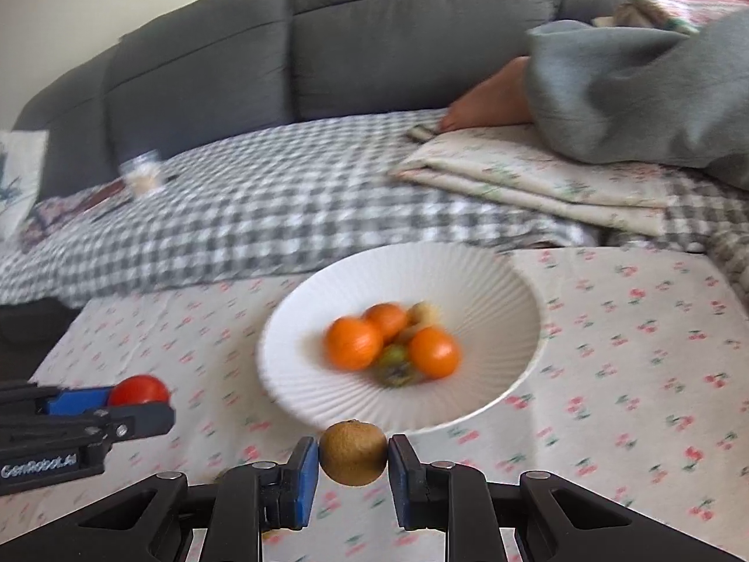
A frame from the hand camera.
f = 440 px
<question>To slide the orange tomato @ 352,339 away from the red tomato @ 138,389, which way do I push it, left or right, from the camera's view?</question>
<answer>Right.</answer>
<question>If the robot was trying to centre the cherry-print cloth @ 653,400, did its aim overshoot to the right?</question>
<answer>No.</answer>
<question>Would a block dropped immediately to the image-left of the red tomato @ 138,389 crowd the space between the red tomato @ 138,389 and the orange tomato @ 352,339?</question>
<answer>No.</answer>
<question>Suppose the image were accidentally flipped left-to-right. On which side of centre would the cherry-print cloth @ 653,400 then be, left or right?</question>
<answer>Left.</answer>
